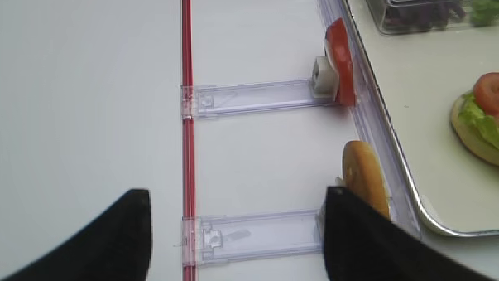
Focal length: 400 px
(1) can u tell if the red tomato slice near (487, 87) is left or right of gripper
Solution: Pretty sure it's right.
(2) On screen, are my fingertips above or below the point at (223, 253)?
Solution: The fingertips appear above the point at (223, 253) in the photo.
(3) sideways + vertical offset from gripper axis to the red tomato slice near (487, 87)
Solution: It's 22.5 centimetres right and 3.4 centimetres down.
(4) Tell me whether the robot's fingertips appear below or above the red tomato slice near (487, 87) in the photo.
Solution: The robot's fingertips appear below the red tomato slice near (487, 87) in the photo.
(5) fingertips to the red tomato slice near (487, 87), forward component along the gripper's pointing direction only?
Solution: I'd say 24.5 centimetres.
